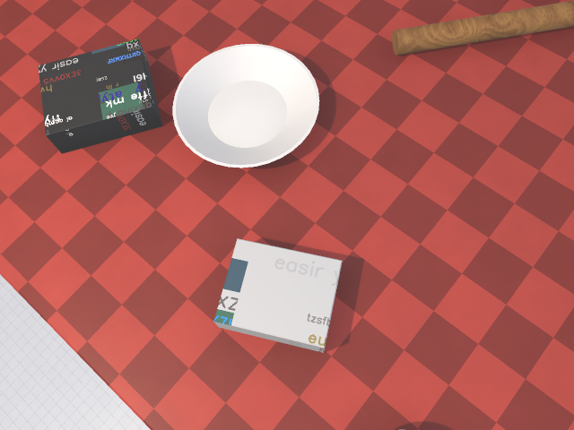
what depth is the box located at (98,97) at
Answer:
around 49.7 centimeters
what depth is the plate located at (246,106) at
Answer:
around 52.5 centimeters
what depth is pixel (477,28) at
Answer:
around 52.5 centimeters
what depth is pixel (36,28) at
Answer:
around 58.4 centimeters
